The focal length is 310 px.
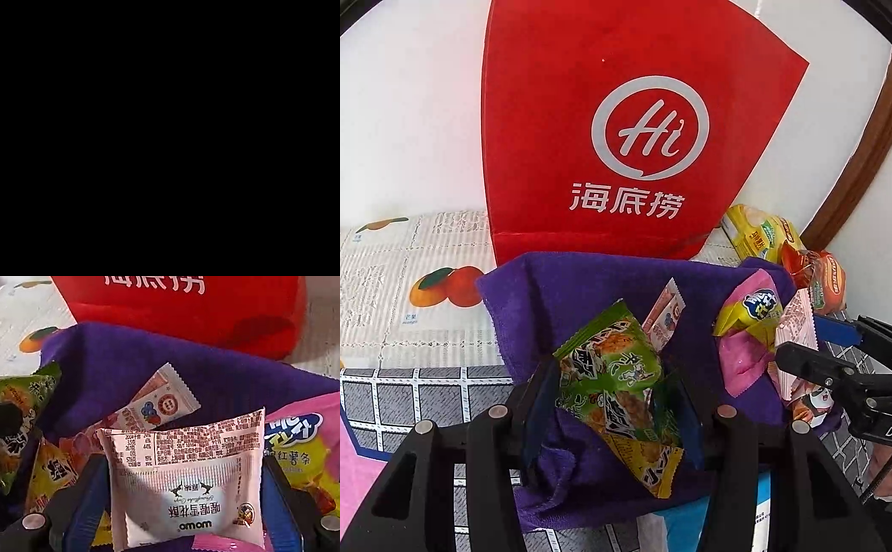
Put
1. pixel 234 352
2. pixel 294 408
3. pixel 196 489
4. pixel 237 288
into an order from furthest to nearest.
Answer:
1. pixel 234 352
2. pixel 237 288
3. pixel 294 408
4. pixel 196 489

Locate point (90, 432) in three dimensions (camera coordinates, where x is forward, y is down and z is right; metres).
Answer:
(0.222, 0.013, -0.057)

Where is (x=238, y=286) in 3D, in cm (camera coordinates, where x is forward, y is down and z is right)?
(19.5, -8.6, 4.6)

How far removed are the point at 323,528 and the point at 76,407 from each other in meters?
0.240

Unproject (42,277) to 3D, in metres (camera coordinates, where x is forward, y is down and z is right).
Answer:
(0.434, -0.211, -0.206)

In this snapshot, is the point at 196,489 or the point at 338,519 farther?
the point at 196,489

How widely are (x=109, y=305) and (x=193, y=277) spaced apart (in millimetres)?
101

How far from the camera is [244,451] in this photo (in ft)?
0.360

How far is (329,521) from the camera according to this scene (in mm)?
73

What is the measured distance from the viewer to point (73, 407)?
0.274 metres

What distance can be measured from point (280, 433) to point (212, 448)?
0.066 meters

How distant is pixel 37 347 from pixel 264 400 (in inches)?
10.66

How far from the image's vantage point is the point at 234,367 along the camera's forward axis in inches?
8.89

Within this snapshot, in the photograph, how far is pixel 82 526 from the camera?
0.083 metres

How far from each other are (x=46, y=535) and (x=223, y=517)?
64 mm

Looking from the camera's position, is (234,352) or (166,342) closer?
(234,352)

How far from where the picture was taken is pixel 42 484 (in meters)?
0.182

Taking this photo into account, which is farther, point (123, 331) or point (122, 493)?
point (123, 331)

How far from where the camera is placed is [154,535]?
116 millimetres

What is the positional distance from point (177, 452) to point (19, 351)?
1.037ft

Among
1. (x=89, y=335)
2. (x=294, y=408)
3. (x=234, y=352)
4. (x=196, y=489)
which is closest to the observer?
(x=196, y=489)

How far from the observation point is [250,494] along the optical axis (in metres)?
0.109

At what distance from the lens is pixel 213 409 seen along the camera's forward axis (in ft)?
0.762
